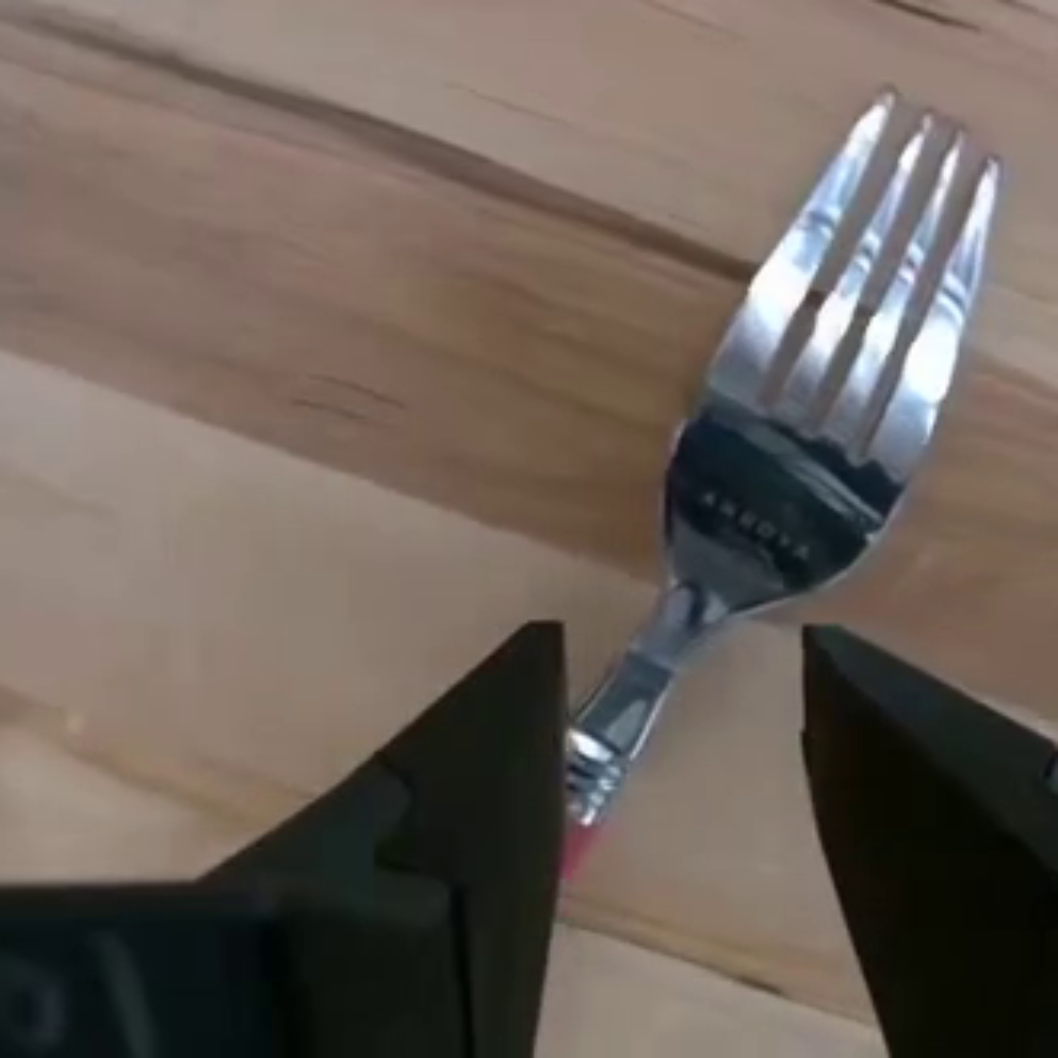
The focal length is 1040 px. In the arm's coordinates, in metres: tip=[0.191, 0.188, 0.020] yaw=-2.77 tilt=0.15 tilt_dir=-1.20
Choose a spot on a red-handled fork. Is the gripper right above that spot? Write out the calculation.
Red-handled fork: pixel (787, 516)
Spot straight below the gripper: (677, 582)
Error right in the picture ≈ 0.013 m
Error up in the picture ≈ 0.010 m
Picture right, in the arm's axes = (cos(yaw), sin(yaw)) = (cos(-2.77), sin(-2.77)) = (-0.932, -0.363)
Picture up, in the arm's axes = (-sin(yaw), cos(yaw)) = (0.363, -0.932)
Move = error right * picture right + error up * picture up = 0.013 * (-0.932, -0.363) + 0.010 * (0.363, -0.932) = (-0.008, -0.014) m
Goal = tip + move = (0.191, 0.188) + (-0.008, -0.014) = (0.183, 0.174) m
Distance to move = sqrt((-0.008)^2 + (-0.014)^2) = 0.016 m
Lined up (within 0.02 m)? 0.016 < 0.02, so yes
